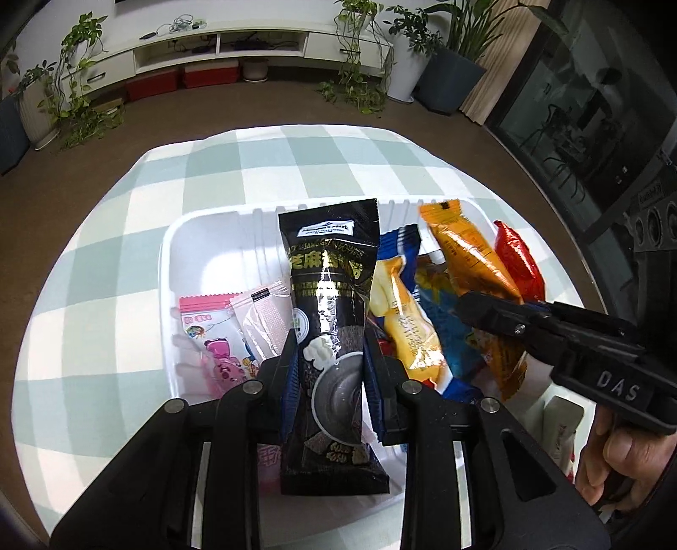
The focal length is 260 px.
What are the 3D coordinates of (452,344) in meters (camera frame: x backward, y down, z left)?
(-0.145, 0.046, -0.075)

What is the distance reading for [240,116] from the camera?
39.96 inches

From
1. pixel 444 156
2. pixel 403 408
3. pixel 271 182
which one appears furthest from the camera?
pixel 444 156

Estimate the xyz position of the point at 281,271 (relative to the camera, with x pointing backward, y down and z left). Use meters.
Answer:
(-0.174, 0.001, 0.033)

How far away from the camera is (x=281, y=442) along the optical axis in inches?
2.47

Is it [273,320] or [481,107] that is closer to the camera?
[273,320]

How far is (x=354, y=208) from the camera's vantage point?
11.6 centimetres

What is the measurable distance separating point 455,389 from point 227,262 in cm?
16.0

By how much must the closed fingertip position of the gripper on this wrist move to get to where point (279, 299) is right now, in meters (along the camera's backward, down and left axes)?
(-0.013, -0.019, 0.029)

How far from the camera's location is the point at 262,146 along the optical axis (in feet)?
0.768

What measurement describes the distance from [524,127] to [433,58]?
1211 mm

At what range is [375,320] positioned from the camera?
13.0 cm

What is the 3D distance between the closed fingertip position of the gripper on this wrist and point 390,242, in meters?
0.060

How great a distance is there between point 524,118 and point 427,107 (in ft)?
3.622

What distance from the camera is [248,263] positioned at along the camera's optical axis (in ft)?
0.562

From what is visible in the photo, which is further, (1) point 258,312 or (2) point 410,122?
(2) point 410,122

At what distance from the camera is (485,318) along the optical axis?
110mm

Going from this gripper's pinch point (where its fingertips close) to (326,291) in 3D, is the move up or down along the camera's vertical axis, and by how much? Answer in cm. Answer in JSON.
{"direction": "up", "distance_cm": 2.7}

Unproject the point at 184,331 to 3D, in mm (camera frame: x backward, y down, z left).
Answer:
(-117, 31, 76)

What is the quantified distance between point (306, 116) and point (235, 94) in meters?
0.459

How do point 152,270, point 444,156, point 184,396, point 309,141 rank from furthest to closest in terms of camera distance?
point 444,156 > point 309,141 > point 152,270 > point 184,396

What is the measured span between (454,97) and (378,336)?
207.3 cm

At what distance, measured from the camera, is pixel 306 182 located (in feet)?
0.718

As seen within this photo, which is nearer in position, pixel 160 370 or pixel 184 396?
pixel 184 396

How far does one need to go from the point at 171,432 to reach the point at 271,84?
1.695 metres

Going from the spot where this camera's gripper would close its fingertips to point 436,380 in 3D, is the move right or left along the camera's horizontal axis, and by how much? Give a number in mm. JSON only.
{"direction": "right", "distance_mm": 53}

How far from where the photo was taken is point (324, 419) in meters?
0.083
